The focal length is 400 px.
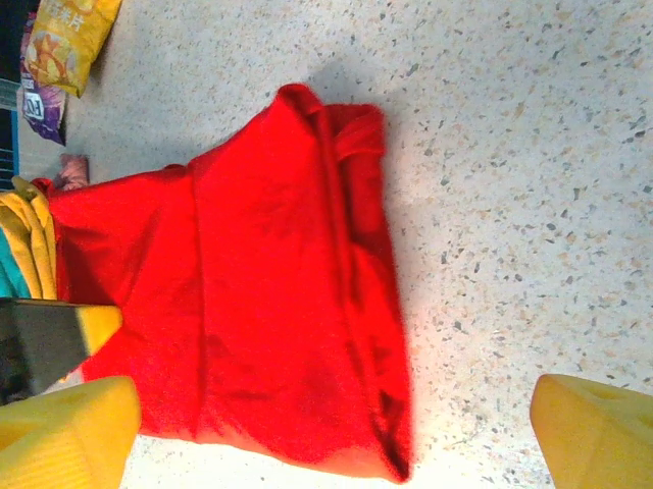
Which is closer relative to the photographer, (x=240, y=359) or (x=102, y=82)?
(x=240, y=359)

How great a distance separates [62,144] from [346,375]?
51.8cm

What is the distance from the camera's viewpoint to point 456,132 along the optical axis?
0.18 meters

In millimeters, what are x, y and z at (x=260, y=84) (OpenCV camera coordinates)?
(-46, -113, 274)

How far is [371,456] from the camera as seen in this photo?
0.19m

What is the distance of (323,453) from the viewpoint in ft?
0.66

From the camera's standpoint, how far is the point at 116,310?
0.29 meters

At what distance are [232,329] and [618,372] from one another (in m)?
0.20

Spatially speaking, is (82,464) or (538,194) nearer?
(82,464)

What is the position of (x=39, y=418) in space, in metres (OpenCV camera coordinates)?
(-0.052, 0.031, 0.071)

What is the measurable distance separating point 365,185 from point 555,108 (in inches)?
3.38

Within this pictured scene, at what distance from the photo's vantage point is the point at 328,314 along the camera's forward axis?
199 millimetres

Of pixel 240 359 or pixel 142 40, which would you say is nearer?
pixel 240 359

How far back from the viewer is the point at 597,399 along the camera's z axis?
7.5 centimetres

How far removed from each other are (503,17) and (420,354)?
0.16 metres

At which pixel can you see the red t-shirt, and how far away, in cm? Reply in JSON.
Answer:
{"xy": [255, 306], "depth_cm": 23.5}

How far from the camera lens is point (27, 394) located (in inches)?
9.70

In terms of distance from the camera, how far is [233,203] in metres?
0.24
